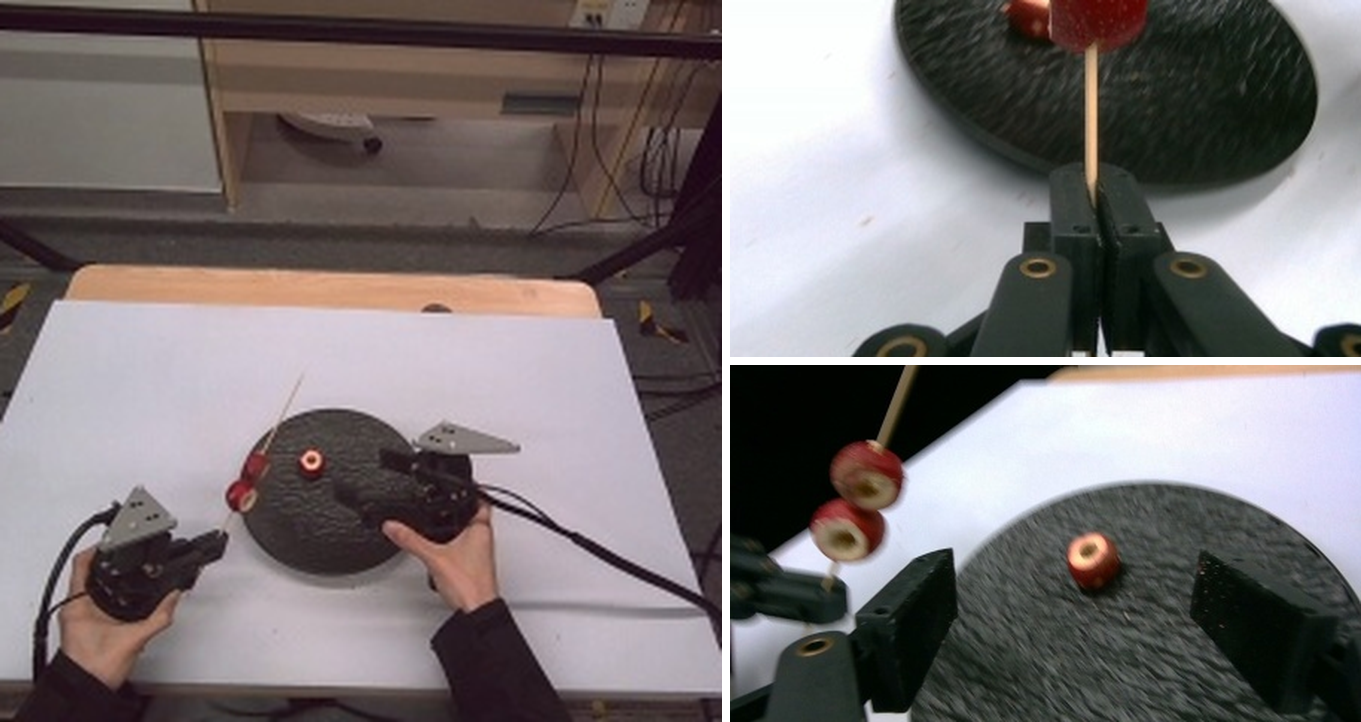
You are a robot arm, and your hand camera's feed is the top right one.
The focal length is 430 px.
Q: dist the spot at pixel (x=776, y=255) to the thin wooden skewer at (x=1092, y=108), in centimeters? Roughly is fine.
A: 12 centimetres
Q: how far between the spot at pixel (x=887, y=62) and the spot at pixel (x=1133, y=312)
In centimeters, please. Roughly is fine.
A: 18 centimetres
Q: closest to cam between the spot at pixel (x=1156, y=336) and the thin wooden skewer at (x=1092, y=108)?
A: The spot at pixel (x=1156, y=336)
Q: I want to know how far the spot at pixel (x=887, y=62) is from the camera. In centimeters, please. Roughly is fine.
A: 20 centimetres
